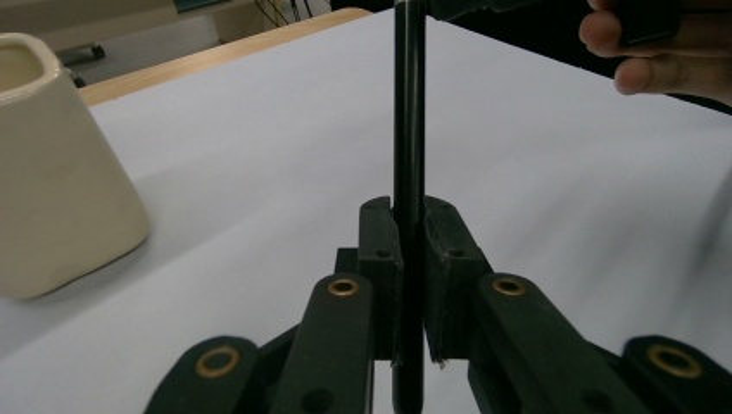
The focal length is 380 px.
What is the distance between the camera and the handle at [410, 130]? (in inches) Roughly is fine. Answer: About 3 in.
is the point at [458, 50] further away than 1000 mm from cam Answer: No.
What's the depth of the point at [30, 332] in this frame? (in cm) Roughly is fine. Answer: I'd say 19 cm.
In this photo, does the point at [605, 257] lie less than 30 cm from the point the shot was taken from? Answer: Yes.
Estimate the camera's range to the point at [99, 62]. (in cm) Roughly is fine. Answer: 172 cm, roughly.
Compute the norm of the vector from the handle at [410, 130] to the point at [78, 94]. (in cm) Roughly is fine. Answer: ~17 cm
